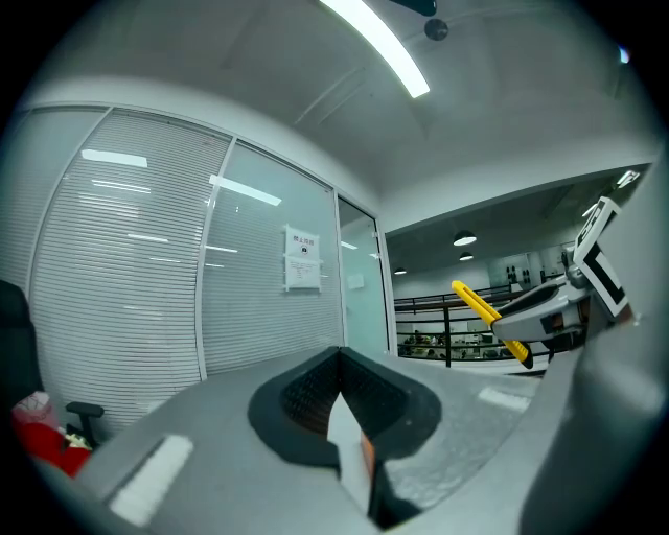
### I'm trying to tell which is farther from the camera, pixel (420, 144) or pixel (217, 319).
pixel (420, 144)

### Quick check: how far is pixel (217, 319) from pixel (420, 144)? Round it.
3.2 metres

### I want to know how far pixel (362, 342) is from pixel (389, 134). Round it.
2.9 metres

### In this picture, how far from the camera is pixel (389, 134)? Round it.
1.9 metres

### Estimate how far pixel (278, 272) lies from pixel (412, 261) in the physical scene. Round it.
5.5 metres

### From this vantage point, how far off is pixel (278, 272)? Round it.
1.0 metres

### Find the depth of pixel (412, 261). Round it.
5.5 metres

